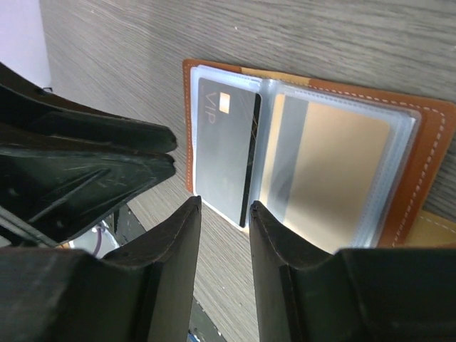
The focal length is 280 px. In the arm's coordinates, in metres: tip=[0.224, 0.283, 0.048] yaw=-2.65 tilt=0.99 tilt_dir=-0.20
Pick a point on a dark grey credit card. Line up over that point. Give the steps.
Dark grey credit card: pixel (229, 110)
Where the gripper would land: (254, 193)
Offset right in the image ≈ -0.019 m
Offset up in the image ≈ 0.047 m
Image right, in the arm's axes = (cos(yaw), sin(yaw)) = (cos(-2.65), sin(-2.65)) = (-0.882, -0.472)
Image up, in the arm's axes = (-sin(yaw), cos(yaw)) = (0.472, -0.882)
Move = offset right × image right + offset up × image up = -0.019 × (-0.882, -0.472) + 0.047 × (0.472, -0.882) = (0.039, -0.032) m
Goal = tip + move = (0.224, 0.283) + (0.039, -0.032) = (0.263, 0.251) m
Distance to move = √(0.039² + (-0.032)²) = 0.050 m
Lined up already (within 0.02 m)? 0.050 ≥ 0.02, so no
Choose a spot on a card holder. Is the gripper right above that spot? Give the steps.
Card holder: pixel (434, 114)
Where the gripper would land: (254, 193)
Offset right in the image ≈ 0.078 m
Offset up in the image ≈ 0.052 m
Image right, in the arm's axes = (cos(yaw), sin(yaw)) = (cos(-2.65), sin(-2.65)) = (-0.882, -0.472)
Image up, in the arm's axes = (-sin(yaw), cos(yaw)) = (0.472, -0.882)
Move = offset right × image right + offset up × image up = 0.078 × (-0.882, -0.472) + 0.052 × (0.472, -0.882) = (-0.044, -0.083) m
Goal = tip + move = (0.224, 0.283) + (-0.044, -0.083) = (0.180, 0.200) m
Distance to move = √((-0.044)² + (-0.083)²) = 0.094 m
Lined up (within 0.02 m)? 0.094 ≥ 0.02, so no
